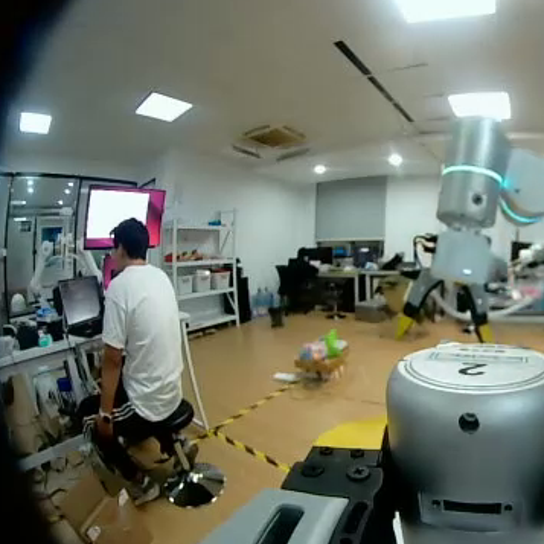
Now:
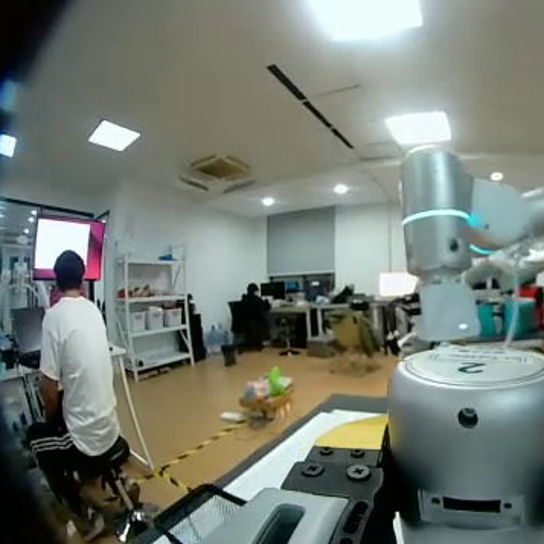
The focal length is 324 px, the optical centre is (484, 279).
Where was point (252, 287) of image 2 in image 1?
[301, 252]
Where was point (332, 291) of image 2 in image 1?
[382, 258]
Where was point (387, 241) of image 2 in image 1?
hidden
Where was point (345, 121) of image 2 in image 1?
[407, 96]
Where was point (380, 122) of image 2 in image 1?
[442, 99]
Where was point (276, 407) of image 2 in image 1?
[332, 369]
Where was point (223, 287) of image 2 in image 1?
[270, 251]
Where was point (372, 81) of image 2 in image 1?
[438, 61]
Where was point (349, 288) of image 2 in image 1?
[399, 256]
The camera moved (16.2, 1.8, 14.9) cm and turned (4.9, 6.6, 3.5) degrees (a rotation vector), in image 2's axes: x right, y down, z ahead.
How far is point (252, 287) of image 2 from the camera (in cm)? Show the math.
Same point in image 1: (301, 252)
Lens distortion: too large to triangulate
Estimated depth ~ 434.0 cm
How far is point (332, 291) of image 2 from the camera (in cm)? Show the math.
Same point in image 1: (382, 258)
Lens distortion: too large to triangulate
Estimated depth ~ 490.7 cm
